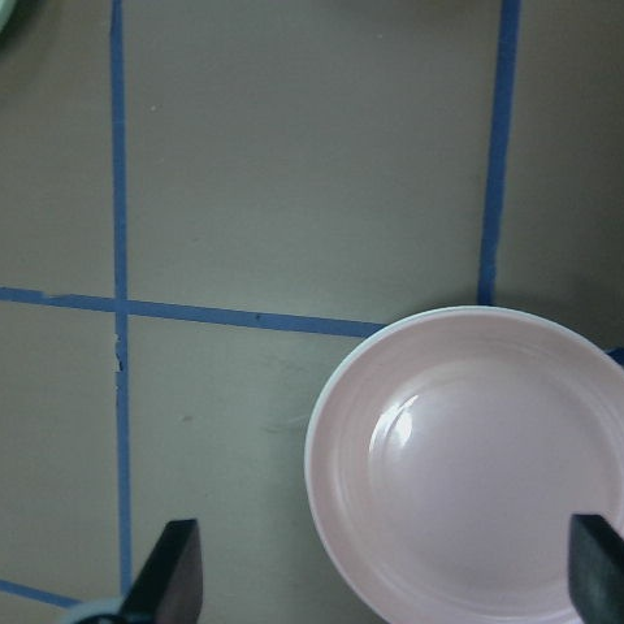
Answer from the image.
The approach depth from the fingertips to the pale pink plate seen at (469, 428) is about 19.3 cm.
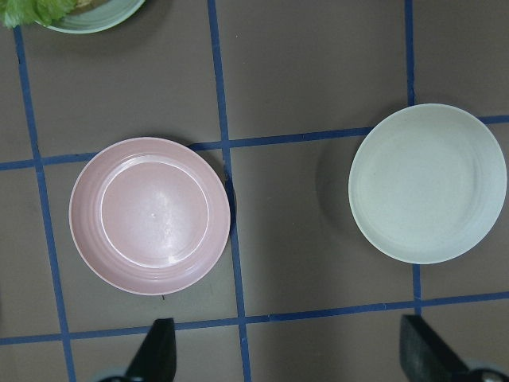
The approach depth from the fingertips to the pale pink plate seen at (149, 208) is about 32.7 cm.
